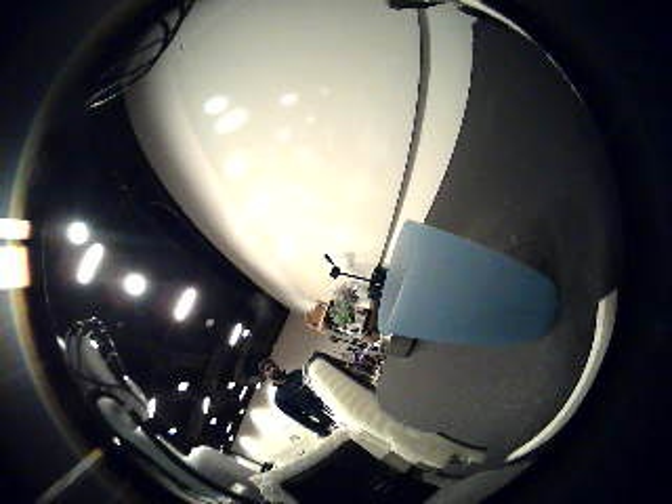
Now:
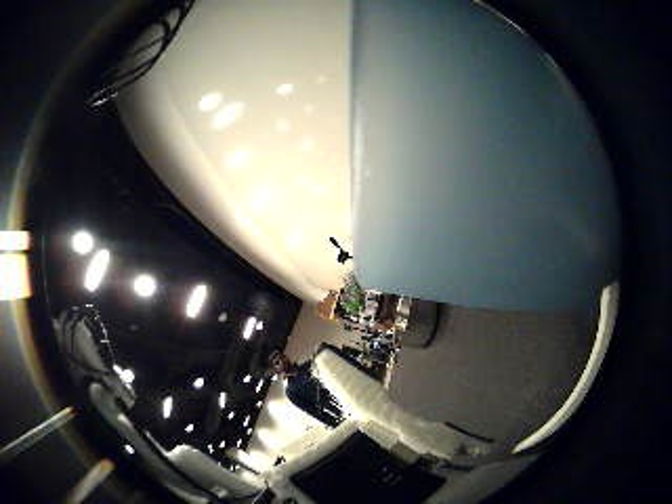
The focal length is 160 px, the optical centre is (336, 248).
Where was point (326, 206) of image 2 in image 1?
[323, 225]
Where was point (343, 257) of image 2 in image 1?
[335, 272]
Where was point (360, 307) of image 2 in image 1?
[349, 320]
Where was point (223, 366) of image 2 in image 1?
[207, 370]
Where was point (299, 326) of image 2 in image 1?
[284, 335]
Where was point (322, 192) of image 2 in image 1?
[320, 212]
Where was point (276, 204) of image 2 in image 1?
[275, 218]
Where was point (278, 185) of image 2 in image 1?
[279, 202]
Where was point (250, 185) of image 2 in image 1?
[252, 198]
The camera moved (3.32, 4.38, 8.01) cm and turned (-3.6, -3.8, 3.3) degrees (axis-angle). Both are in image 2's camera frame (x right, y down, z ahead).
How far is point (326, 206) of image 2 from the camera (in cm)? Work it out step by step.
Same point in image 1: (323, 225)
Lens distortion: small
With the camera's turn undone = (323, 225) rotated by (3.6, 3.8, -3.3) degrees = (332, 215)
Disparity in y = 215 - 206 = 9 px, too small to triangulate
Depth ~ 96.6 cm
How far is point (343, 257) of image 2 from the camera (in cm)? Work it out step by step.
Same point in image 1: (335, 272)
Lens distortion: small
With the camera's turn undone = (335, 272) rotated by (3.6, 3.8, -3.3) degrees = (347, 262)
Disparity in y = 262 - 257 = 5 px, too small to triangulate
Depth ~ 124.3 cm
